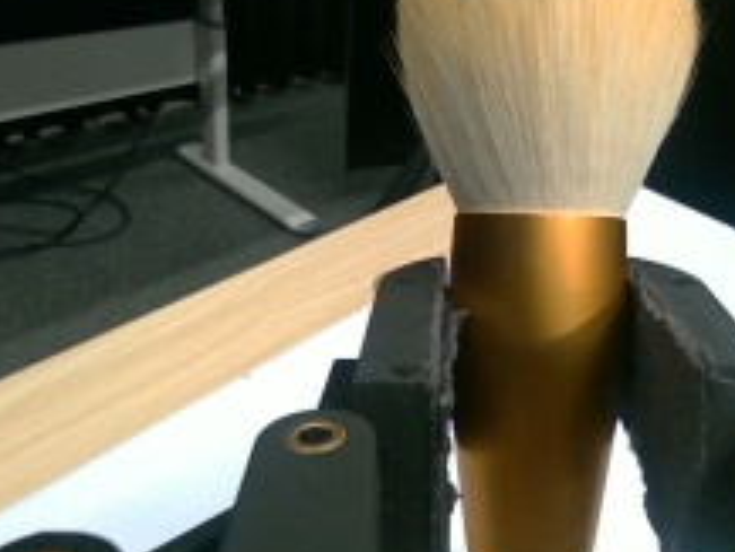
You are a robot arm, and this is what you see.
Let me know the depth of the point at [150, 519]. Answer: 32.3 cm
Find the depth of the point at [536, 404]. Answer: 8.8 cm
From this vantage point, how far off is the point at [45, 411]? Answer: 39.9 cm
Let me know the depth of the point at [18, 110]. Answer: 159.9 cm
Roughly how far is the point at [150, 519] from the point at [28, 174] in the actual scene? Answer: 176.1 cm
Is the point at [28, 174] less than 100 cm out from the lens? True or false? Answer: false
